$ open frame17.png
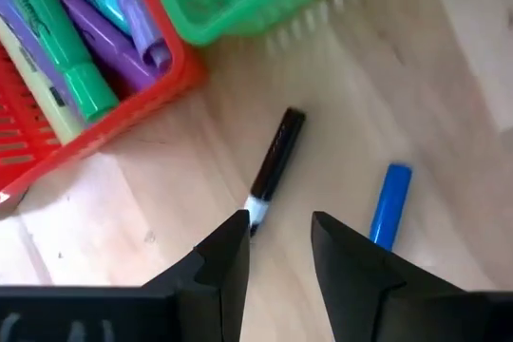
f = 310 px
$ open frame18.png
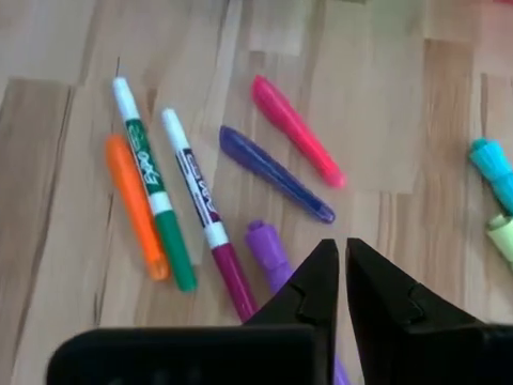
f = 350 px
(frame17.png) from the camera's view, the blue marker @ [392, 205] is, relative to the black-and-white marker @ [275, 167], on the right.
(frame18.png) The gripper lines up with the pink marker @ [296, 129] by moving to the left.
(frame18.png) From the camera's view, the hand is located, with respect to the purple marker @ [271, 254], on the right.
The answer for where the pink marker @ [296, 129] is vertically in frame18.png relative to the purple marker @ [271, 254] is up.
